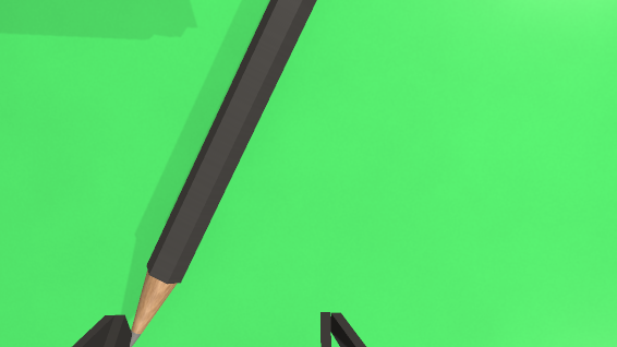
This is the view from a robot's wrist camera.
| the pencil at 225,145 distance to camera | 14.6 centimetres |
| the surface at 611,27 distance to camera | 14.3 centimetres |
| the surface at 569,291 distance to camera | 15.4 centimetres |
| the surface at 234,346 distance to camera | 16.4 centimetres |
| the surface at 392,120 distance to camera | 15.1 centimetres |
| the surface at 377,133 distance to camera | 15.2 centimetres |
